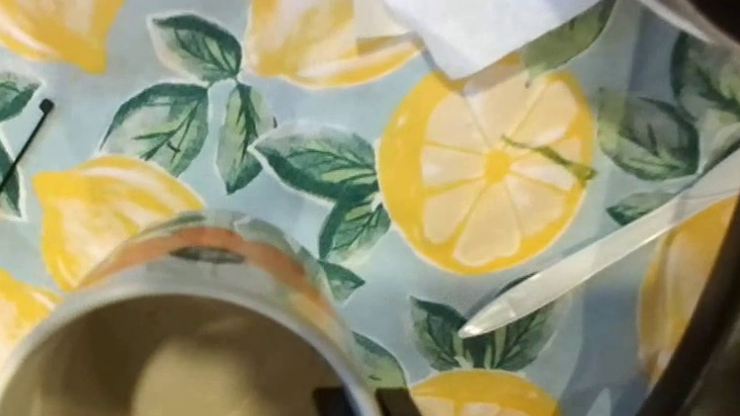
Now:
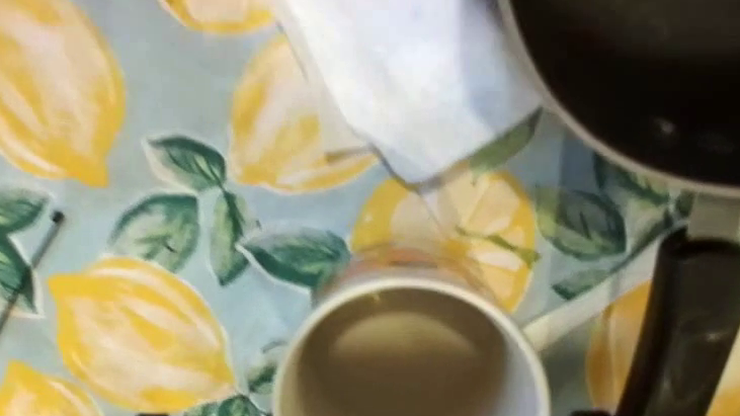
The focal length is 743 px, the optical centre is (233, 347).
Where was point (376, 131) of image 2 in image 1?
[421, 13]
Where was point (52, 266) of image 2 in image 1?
[38, 163]
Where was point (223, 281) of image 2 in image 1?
[231, 188]
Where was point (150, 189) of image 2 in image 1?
[153, 77]
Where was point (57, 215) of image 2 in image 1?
[46, 103]
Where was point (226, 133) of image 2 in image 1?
[244, 13]
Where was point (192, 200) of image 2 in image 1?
[201, 92]
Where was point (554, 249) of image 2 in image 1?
[613, 165]
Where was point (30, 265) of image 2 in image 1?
[15, 161]
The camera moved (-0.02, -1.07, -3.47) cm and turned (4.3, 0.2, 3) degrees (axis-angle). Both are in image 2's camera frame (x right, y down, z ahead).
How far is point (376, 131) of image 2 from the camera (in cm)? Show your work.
In image 1: (421, 13)
Lens distortion: small
Corrected for the turn = (421, 13) rotated by (-4.3, -0.2, -3) degrees = (397, 69)
Shift in y = 69 − 131 = -62 px
Pixels from centre = 69 − 347 = -278 px
Depth = (focal length × move down − pixels from centre × move ahead) / shift = (743 × (-1.07) − (-278) × (-3.47)) / (-62) = (-795.01 − 964.66) / (-62) = -1759.67 / (-62) = 28.4 cm
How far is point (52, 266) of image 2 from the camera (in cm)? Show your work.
In image 1: (38, 163)
Lens distortion: small
Corrected for the turn = (38, 163) rotated by (-4.3, -0.2, -3) degrees = (30, 231)
Shift in y = 231 − 266 = -35 px
Pixels from centre = 231 − 347 = -116 px
Depth = (focal length × move down − pixels from centre × move ahead) / shift = (743 × (-1.07) − (-116) × (-3.47)) / (-35) = (-795.01 − 402.52) / (-35) = -1197.53 / (-35) = 34.2 cm
